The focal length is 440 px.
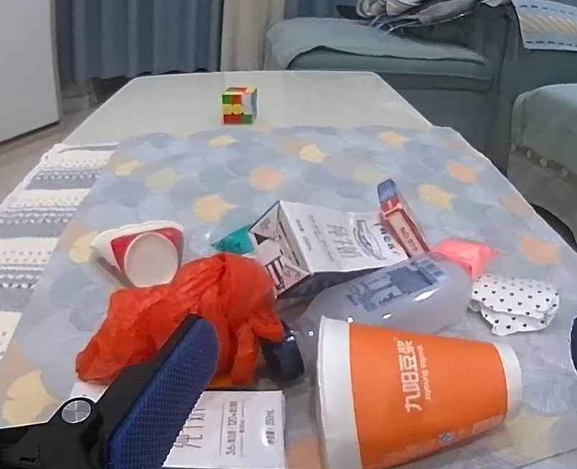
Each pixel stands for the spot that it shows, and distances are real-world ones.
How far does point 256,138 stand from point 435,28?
113.1 cm

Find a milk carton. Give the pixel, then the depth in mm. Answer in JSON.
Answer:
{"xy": [324, 247], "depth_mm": 291}

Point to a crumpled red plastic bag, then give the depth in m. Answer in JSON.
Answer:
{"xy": [227, 296], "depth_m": 0.237}

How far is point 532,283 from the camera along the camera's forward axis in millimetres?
336

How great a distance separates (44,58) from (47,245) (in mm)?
1782

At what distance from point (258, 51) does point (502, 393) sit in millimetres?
2248

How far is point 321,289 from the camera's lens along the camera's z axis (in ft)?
1.00

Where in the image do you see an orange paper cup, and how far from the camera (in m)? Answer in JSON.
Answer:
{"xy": [414, 409], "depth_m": 0.217}

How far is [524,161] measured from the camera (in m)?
1.20

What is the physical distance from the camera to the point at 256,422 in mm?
219

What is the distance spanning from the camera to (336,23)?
5.717 ft

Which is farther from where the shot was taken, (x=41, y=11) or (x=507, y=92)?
(x=41, y=11)

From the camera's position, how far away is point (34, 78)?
1.74 metres

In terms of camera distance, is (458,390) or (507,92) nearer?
(458,390)

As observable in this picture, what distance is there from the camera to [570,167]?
99.9cm

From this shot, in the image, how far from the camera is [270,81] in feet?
3.48

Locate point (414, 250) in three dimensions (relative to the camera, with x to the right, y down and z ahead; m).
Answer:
(0.105, 0.014, 0.361)

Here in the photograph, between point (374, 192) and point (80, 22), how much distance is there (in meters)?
2.13

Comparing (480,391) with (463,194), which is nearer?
(480,391)

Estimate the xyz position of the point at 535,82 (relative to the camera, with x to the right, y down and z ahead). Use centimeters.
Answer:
(75.5, -47.5, 116.0)
